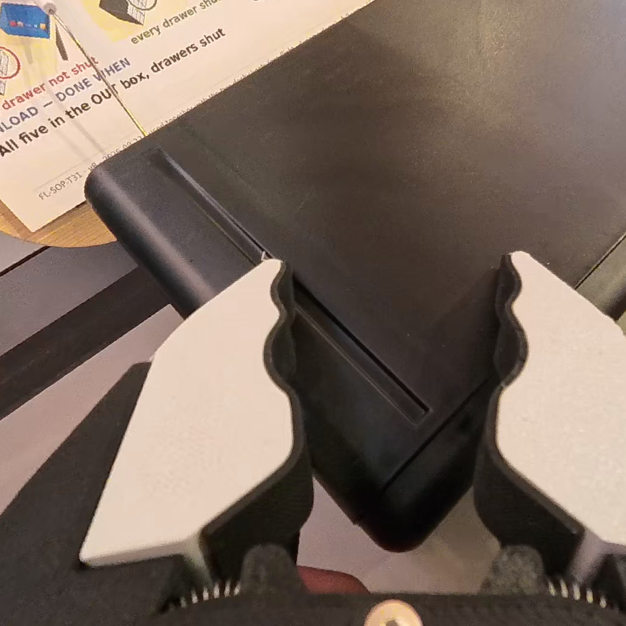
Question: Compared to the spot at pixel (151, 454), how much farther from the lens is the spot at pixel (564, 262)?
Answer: about 5.4 cm

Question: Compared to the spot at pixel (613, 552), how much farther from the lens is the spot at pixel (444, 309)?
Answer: about 7.8 cm

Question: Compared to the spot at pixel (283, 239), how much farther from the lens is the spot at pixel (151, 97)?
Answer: about 7.9 cm

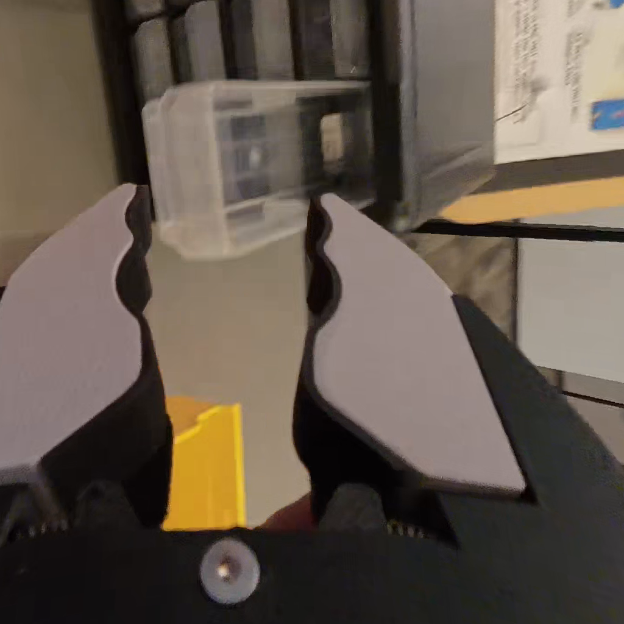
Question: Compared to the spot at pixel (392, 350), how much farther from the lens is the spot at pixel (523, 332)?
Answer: about 479.9 cm

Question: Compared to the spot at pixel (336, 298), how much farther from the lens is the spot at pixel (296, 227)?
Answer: about 10.3 cm

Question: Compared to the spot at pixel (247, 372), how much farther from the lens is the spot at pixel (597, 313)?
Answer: about 397.6 cm

